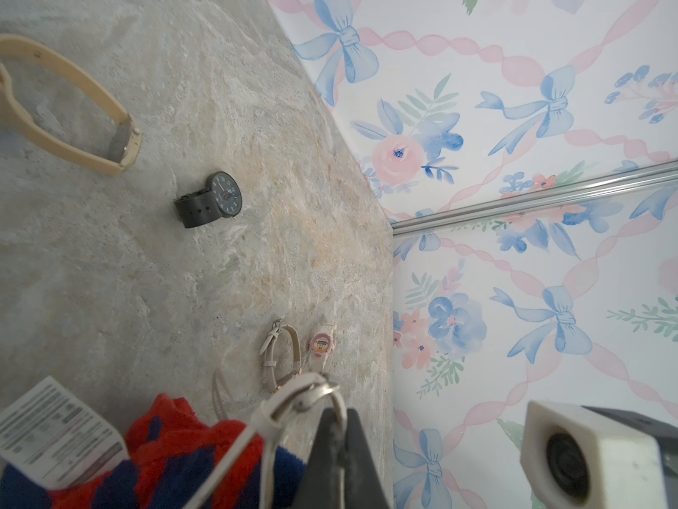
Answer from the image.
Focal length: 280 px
- Okay, how far behind the surface at 248,265 does the surface at 474,489 sit? Roughly is fine.
- 26 cm
- Ranking the surface at 486,145 and the surface at 549,424 by distance from the camera, which comes out farther?
- the surface at 486,145
- When you look at this picture and think about how far things are from the camera, which would you say is nearer, the surface at 142,341 or the surface at 671,249?
- the surface at 142,341
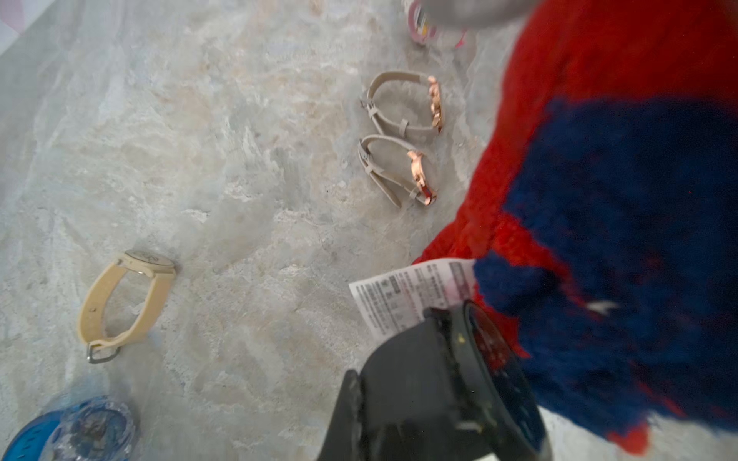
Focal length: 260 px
- Okay, how far behind the surface at 222,375 does the surface at 229,84 sit? Roughly is fine.
- 6 cm
- Ranking the surface at 227,169 and the surface at 234,383 by distance from the camera, which comes out farther?
- the surface at 227,169
